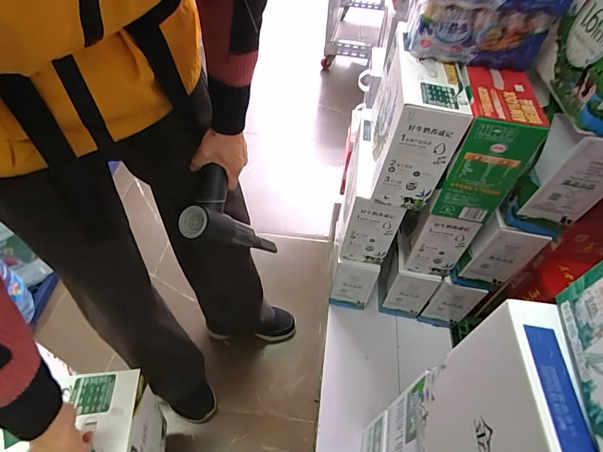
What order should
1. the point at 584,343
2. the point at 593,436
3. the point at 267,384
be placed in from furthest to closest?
1. the point at 267,384
2. the point at 584,343
3. the point at 593,436

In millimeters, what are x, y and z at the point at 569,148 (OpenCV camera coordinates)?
(398, -115, 515)

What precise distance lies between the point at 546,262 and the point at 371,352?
48.5 centimetres

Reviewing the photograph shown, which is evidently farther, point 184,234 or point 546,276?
point 546,276

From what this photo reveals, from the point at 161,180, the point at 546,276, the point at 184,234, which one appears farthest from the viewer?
the point at 546,276

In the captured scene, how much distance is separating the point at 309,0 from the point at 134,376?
1.783 m

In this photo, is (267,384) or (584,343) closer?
(584,343)

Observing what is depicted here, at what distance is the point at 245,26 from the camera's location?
0.427 meters

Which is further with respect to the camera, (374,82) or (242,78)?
(374,82)

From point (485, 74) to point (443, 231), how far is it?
0.964 feet

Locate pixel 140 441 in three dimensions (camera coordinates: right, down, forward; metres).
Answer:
(-0.269, 0.361, 0.581)

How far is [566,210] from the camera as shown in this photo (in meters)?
0.586

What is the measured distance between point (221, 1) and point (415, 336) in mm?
960

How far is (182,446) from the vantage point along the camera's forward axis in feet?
2.718

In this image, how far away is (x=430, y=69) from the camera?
1.954 ft

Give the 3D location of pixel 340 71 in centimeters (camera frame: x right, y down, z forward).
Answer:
(30.3, -119.1, 268.1)

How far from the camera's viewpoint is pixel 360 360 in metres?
0.879

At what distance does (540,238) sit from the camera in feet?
2.119

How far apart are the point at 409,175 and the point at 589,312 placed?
1.298 ft

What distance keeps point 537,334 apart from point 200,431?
0.854 meters

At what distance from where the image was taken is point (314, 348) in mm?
1032

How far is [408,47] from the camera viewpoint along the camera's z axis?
63.0 cm

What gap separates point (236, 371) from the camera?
95.6cm
